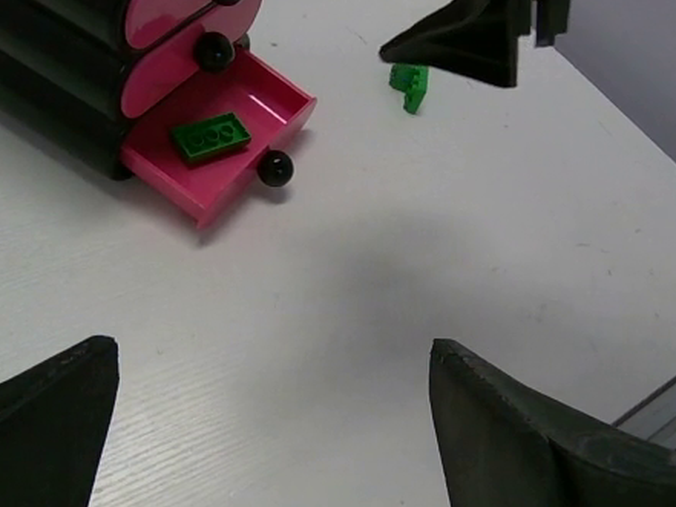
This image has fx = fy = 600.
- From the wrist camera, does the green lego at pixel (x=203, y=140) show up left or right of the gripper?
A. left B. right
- A.
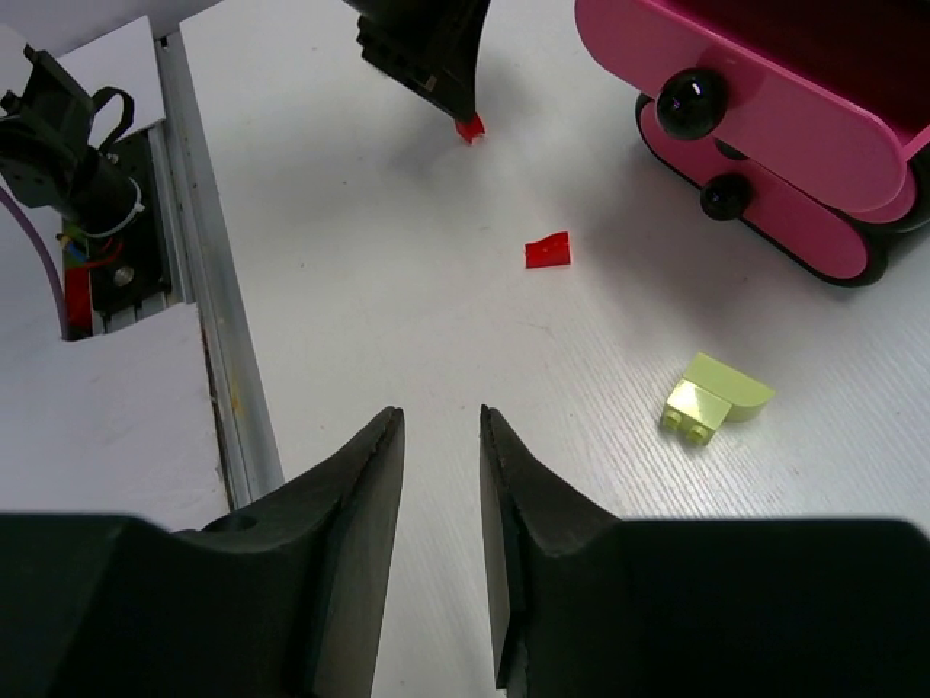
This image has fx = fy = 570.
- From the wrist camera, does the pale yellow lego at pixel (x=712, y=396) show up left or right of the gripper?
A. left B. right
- B.
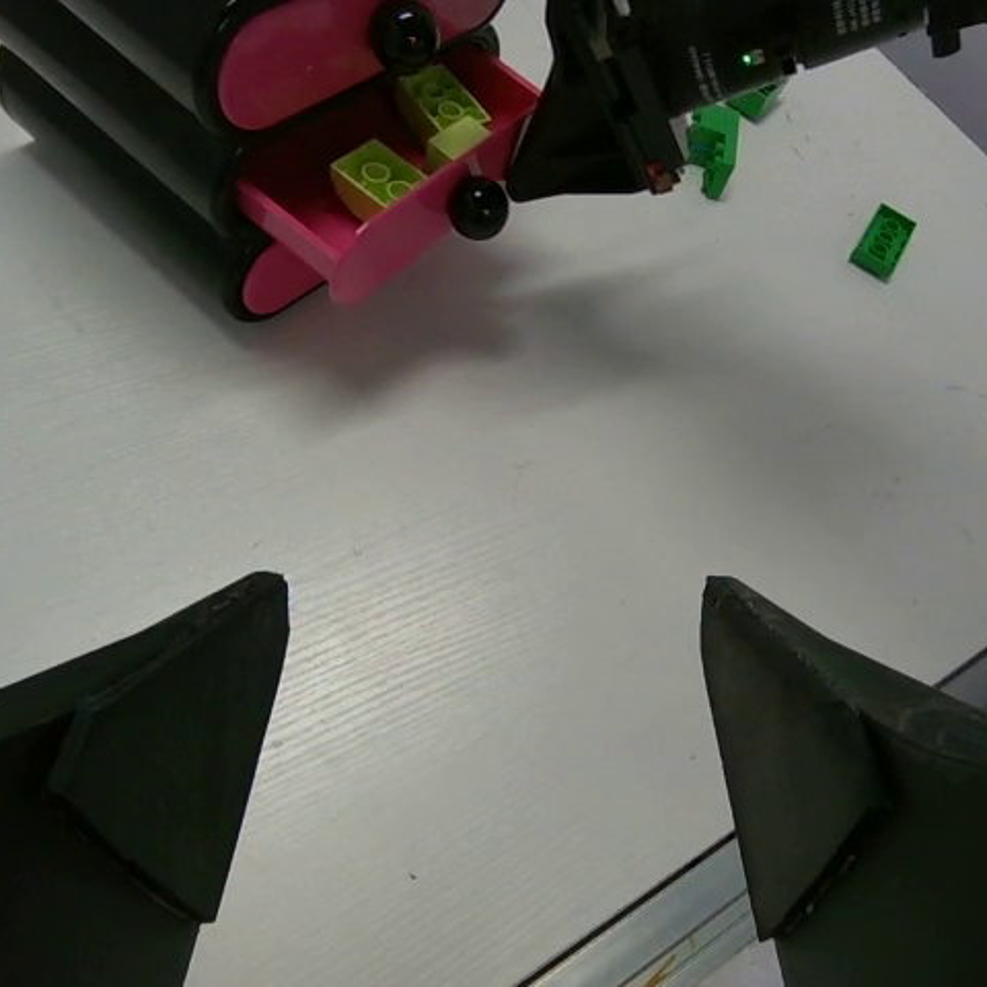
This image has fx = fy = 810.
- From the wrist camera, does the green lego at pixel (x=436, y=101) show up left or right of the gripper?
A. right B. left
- B.
